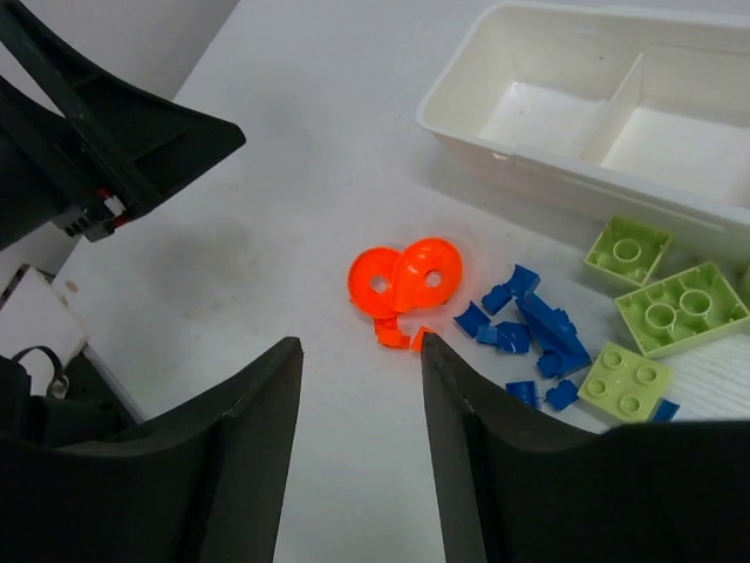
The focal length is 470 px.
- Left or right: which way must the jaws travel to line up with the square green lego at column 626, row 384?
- right
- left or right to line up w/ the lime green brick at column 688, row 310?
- right
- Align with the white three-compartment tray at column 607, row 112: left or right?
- right
